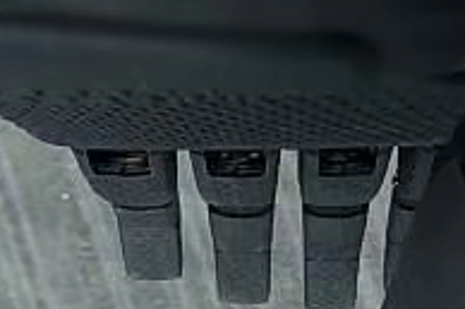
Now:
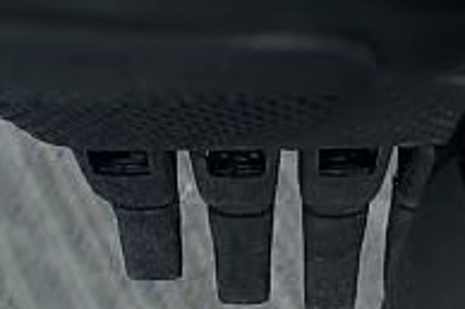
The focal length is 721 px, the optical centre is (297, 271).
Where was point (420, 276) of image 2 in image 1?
on the gripper
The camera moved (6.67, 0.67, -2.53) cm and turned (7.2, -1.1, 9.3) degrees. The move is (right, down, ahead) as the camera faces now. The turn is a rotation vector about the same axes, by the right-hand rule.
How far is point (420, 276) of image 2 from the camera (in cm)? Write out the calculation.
Same point in image 1: it moves with the camera, so can't triangulate
Depth ≈ 6.8 cm
